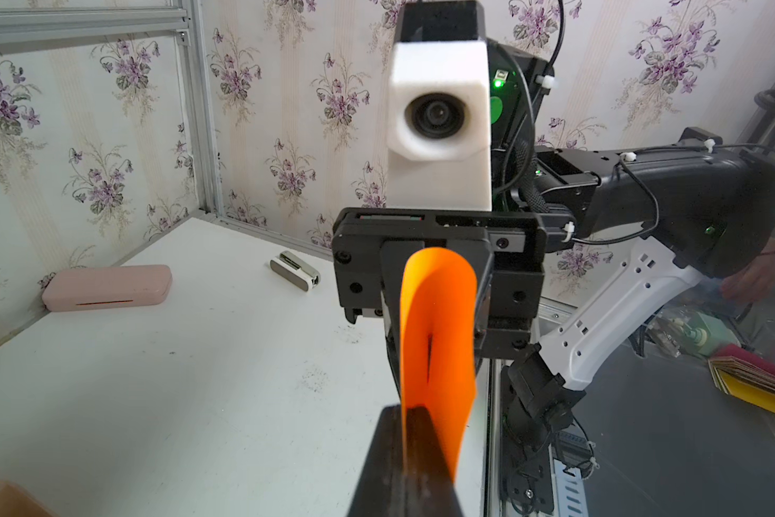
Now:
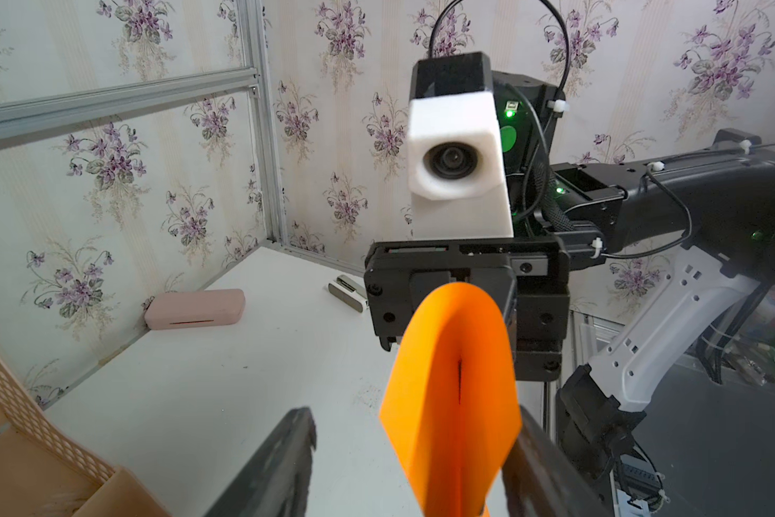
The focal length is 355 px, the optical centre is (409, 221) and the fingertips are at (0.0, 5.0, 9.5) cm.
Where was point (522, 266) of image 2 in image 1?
[499, 241]
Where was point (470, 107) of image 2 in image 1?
[460, 56]
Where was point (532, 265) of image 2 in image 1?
[509, 241]
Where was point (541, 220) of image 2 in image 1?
[517, 200]
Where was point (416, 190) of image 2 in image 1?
[394, 147]
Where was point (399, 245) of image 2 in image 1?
[371, 211]
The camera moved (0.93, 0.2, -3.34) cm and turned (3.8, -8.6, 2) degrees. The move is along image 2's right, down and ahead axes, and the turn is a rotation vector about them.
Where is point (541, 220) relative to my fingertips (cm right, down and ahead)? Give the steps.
Match in image 1: (517, 200)
Lens distortion: small
Corrected for the turn = (517, 200) rotated by (-3.8, 8.6, -2) degrees = (578, 218)
Shift in x = 578 - 541 = 37 px
Pixels from centre = 578 - 409 = 169 px
Depth = (focal length · move right - pixels from centre · move ahead) / shift = (355 · 0.93 - 169 · (-3.34)) / 37 = (330.15 - (-564.46)) / 37 = 894.61 / 37 = 24.2 cm
Right of the camera = (x - centre x) · depth / focal length = (541 - 409) · 24.2 / 355 = 9.0 cm
Down from the camera = (y - centre y) · depth / focal length = (220 - 221) · 24.2 / 355 = -0.1 cm
Offset = (right, down, depth) - fingertips = (9.0, -0.1, 24.2) - (0.0, 5.0, 9.5) = (9.0, -5.1, 14.7) cm
Between the fingers? no
